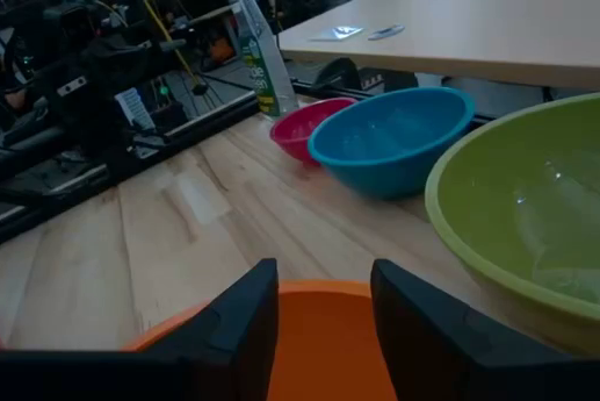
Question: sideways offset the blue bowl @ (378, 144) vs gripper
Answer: 9.3 centimeters to the right or so.

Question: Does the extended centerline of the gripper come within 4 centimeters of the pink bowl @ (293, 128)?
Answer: Yep.

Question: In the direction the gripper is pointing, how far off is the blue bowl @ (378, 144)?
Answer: I'd say 32.9 centimeters.

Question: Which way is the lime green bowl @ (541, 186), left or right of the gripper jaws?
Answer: Right for the lime green bowl @ (541, 186).

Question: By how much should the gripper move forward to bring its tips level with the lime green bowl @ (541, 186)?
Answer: 15.6 centimeters forward.

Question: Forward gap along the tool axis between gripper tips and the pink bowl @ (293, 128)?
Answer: 42.3 centimeters in the pointing direction.

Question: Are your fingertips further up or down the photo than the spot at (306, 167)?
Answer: In the photo, the fingertips appear further down.

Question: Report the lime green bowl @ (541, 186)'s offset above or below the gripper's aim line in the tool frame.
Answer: You'd move 2.0 centimeters down.

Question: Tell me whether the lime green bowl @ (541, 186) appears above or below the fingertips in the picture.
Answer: In the picture, the lime green bowl @ (541, 186) is above the fingertips.

